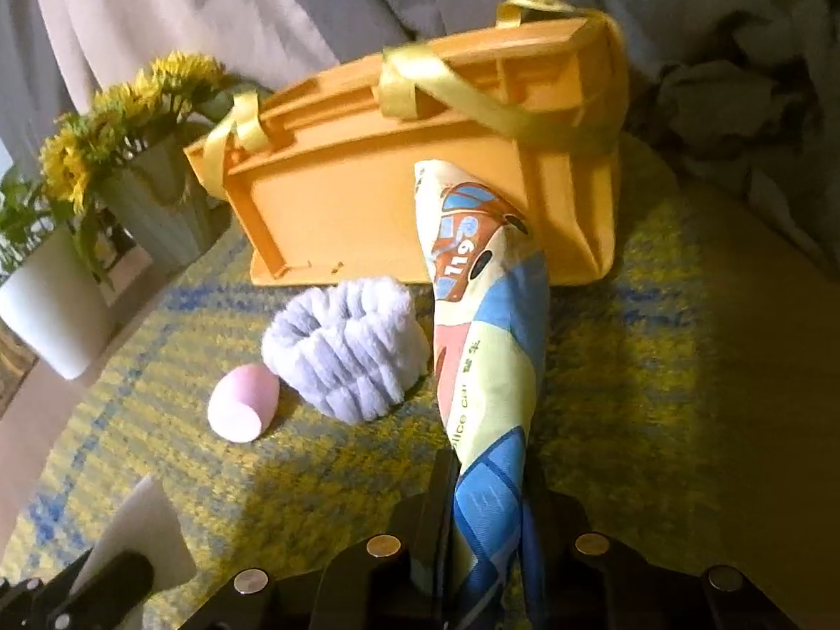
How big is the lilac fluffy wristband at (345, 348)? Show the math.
Real span ≈ 7.3 cm
Edges: (305, 400), (398, 283)
Apparent span = √((398 − 305)² + (400 − 283)²) = 149 px
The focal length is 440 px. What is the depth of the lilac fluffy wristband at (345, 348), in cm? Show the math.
Depth = focal length × real span ÷ apparent span = 440 × 7.3 ÷ 149 = 21.6 cm
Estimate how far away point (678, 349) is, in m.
0.206
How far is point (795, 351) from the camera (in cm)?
19.2
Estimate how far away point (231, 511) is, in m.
0.190
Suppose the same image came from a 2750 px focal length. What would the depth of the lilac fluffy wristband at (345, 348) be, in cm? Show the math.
Depth = focal length × real span ÷ apparent span = 2750 × 7.3 ÷ 149 = 134.7 cm
